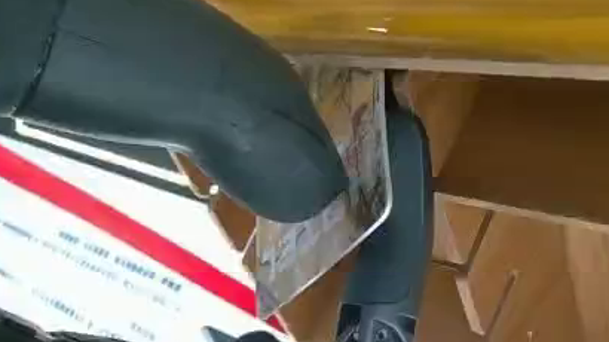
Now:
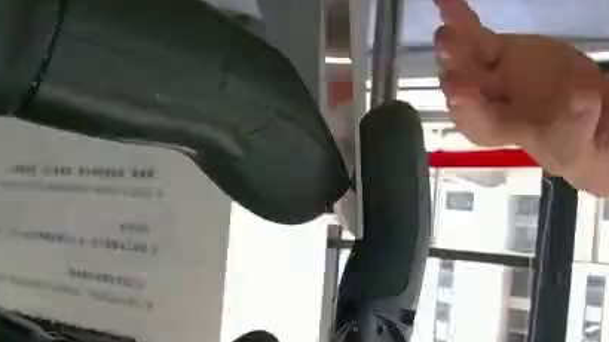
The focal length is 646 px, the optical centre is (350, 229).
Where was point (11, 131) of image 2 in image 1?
hidden
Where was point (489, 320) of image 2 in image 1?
out of view
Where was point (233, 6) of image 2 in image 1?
hidden
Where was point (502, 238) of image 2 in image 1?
out of view
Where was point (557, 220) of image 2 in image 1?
out of view
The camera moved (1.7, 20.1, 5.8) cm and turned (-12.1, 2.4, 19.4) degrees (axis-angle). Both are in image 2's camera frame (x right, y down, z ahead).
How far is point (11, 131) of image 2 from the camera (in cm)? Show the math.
Same point in image 1: hidden, so can't triangulate
Estimated depth ~ 373.3 cm
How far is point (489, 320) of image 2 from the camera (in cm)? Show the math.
Same point in image 1: out of view, so can't triangulate
Estimated depth ~ 342.1 cm
